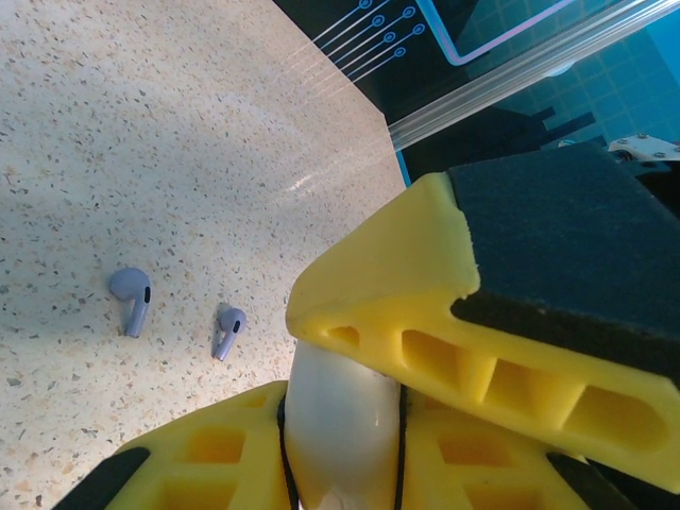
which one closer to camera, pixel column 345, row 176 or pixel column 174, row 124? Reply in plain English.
Pixel column 174, row 124 is in front.
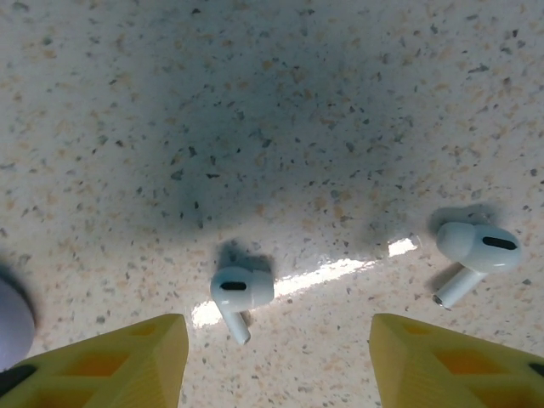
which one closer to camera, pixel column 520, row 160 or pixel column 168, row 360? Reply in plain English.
Pixel column 168, row 360 is in front.
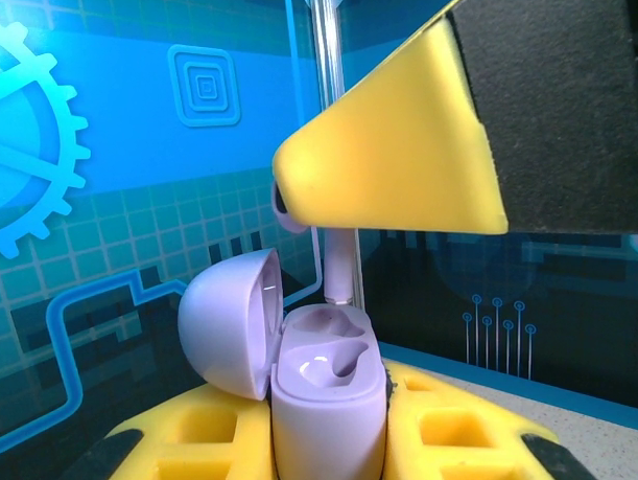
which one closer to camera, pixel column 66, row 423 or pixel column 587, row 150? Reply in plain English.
Pixel column 587, row 150 is in front.
